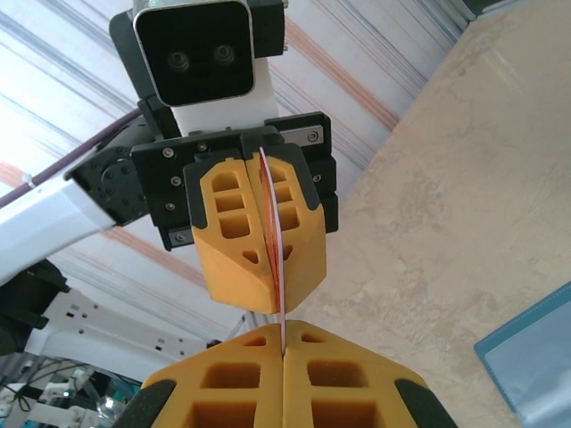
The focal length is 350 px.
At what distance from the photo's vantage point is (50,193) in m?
0.263

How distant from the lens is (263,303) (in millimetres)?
116

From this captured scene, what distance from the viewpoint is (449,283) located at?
398 mm

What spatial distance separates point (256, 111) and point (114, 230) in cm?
62.4

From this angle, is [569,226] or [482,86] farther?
[482,86]

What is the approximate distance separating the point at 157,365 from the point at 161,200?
1.025 feet

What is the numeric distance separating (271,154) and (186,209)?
0.188 ft

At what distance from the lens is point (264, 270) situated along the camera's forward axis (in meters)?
0.114

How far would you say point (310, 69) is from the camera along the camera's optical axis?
2.297 ft

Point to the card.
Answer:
(272, 234)

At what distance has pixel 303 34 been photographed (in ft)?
2.232

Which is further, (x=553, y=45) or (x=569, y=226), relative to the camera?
(x=553, y=45)

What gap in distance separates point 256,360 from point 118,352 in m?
0.387

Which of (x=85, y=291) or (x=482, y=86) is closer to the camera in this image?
(x=482, y=86)

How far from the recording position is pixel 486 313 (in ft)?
1.126

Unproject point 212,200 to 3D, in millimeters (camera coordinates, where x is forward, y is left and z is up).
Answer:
(133, 27, 4)

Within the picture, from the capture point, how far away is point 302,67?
0.696 meters

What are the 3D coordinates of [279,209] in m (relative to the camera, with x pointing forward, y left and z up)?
(0.131, 0.001, 0.001)
